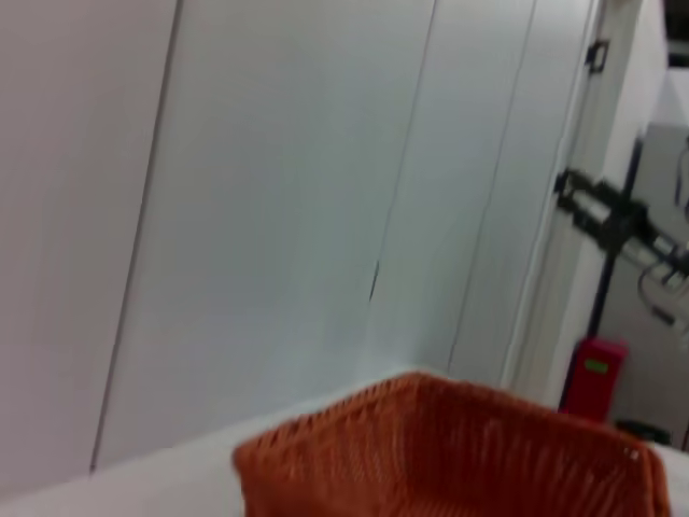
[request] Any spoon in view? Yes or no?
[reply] No
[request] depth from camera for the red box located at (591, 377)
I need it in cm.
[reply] 320.6 centimetres
